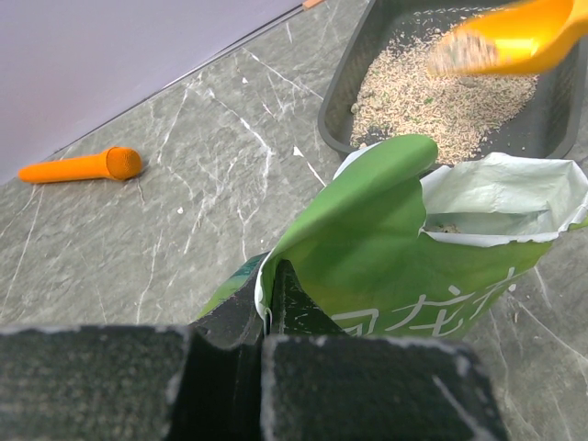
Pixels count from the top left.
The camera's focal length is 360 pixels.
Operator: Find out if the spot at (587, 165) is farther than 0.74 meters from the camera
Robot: No
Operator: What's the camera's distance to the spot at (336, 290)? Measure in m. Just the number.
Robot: 0.154
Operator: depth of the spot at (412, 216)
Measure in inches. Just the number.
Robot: 5.7
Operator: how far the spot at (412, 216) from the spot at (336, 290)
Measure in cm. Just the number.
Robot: 4.4
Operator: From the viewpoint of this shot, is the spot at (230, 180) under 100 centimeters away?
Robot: Yes
